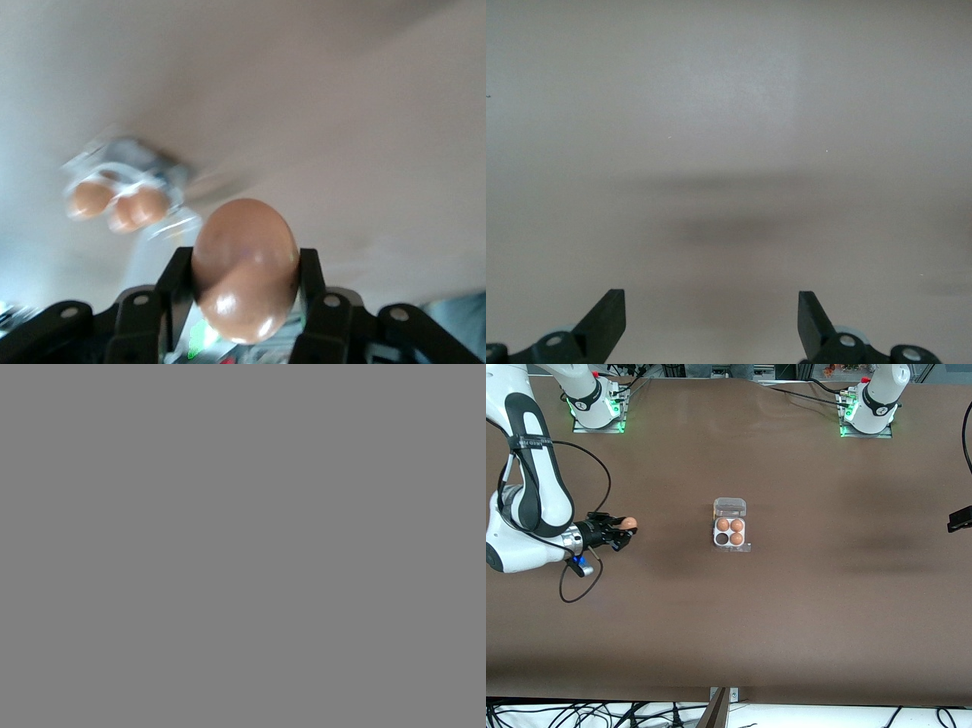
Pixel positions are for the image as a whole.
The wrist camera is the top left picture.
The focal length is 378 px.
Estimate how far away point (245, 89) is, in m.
0.312
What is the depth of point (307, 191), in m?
0.443
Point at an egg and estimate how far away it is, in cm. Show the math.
Pixel: (245, 270)
Endpoints: (240, 341), (249, 199)
Apparent size = √((249 - 240)² + (341 - 199)²) = 142 px
Actual size ≈ 5.2 cm
Distance = focal length × actual size / apparent size = 378 × 5.2 / 142 = 13.8 cm
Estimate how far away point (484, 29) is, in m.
0.248
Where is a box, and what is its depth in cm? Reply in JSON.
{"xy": [125, 188], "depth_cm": 41.0}
